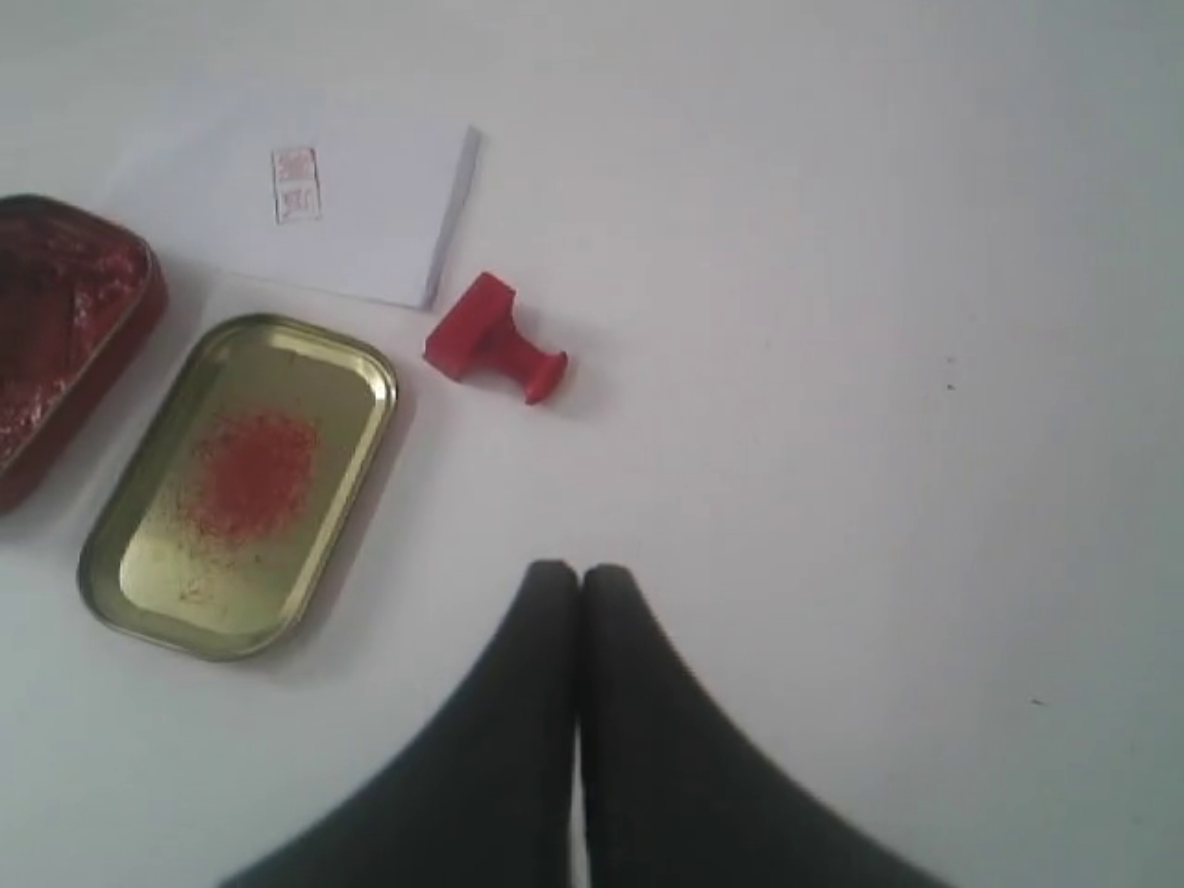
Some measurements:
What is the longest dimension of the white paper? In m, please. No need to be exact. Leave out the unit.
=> 0.15
